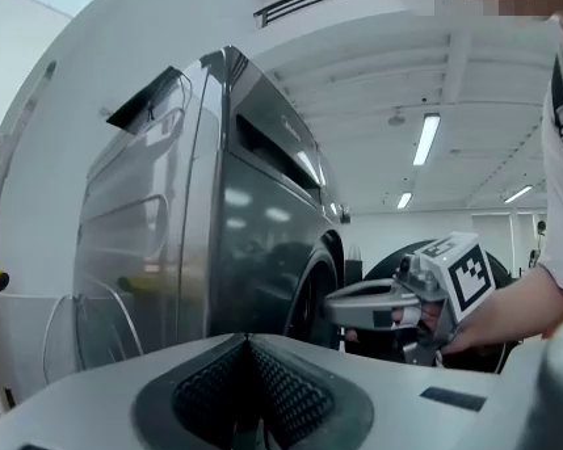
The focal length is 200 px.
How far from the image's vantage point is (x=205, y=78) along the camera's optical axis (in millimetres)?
153

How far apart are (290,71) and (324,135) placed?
1230 mm

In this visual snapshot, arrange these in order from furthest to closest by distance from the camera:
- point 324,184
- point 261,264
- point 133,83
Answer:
1. point 133,83
2. point 324,184
3. point 261,264

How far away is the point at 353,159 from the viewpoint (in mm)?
3523

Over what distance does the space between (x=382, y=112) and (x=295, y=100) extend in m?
1.13

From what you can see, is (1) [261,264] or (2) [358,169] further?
(2) [358,169]

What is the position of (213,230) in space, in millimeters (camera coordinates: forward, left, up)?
(116, 42, -3)

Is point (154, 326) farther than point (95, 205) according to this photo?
No

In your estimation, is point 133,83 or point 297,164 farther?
point 133,83

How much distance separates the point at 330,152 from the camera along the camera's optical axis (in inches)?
133.42

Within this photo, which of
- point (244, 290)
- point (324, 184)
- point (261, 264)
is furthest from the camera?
point (324, 184)

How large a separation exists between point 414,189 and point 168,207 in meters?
5.45

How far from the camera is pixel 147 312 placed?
130 mm

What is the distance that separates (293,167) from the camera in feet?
0.79

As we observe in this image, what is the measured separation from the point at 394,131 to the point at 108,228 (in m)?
3.39

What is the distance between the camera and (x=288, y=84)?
2035mm

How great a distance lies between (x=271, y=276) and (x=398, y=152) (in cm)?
380.9

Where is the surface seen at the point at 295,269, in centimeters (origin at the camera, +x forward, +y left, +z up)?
(21.0, -1.6, -4.8)

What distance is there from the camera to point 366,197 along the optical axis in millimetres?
5172

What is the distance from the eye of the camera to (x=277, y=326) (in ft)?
0.55

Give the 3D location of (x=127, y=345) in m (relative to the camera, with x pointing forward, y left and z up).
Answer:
(0.136, 0.145, -0.117)

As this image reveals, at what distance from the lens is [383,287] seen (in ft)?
0.80

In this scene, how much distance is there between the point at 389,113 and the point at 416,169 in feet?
5.87
